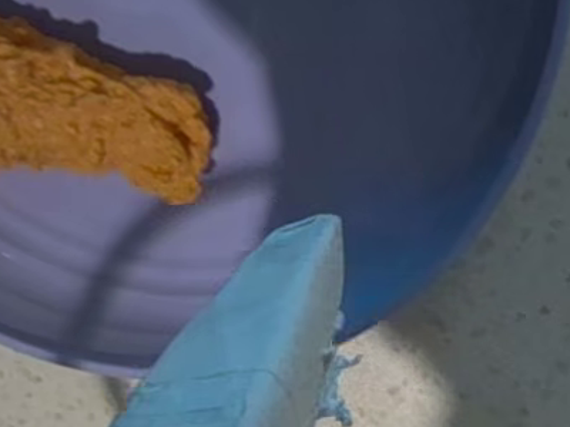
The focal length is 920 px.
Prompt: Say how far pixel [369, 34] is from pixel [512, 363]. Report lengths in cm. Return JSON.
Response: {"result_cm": 8.7}

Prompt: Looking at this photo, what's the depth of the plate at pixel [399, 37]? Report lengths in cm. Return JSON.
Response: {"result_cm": 20.9}

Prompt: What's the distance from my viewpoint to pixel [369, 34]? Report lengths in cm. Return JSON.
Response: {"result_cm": 21.2}

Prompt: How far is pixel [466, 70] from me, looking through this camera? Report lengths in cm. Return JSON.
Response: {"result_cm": 20.1}

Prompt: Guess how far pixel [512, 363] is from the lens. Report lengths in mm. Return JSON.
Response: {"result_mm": 225}

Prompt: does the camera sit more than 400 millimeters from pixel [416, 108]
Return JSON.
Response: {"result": false}

